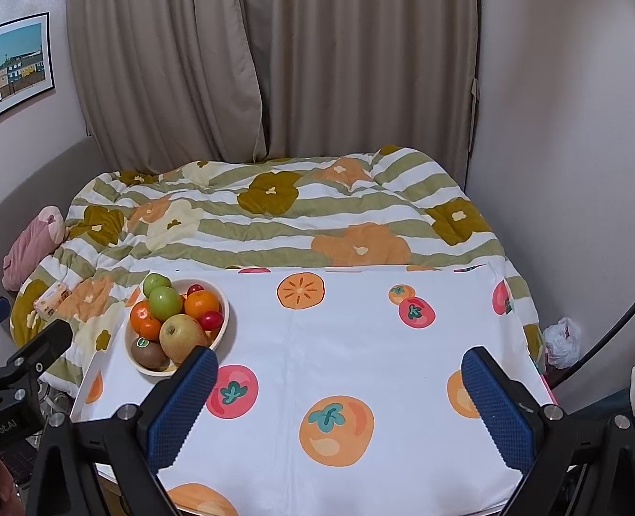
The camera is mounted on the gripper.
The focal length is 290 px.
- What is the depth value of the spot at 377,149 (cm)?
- 139.2 cm
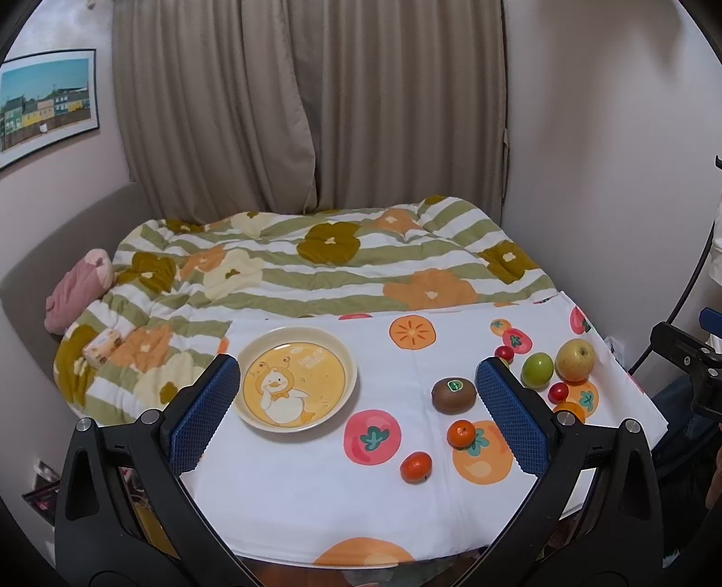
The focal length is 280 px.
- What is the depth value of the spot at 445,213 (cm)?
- 117.5 cm
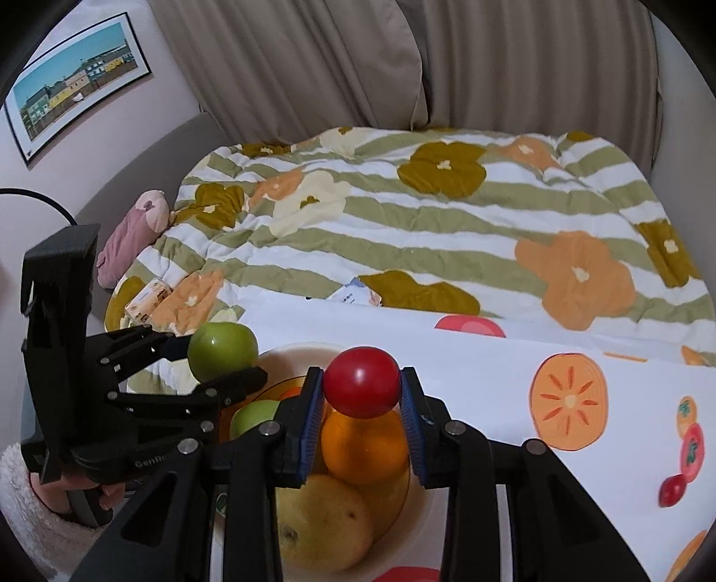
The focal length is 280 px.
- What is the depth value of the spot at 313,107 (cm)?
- 96.7 cm
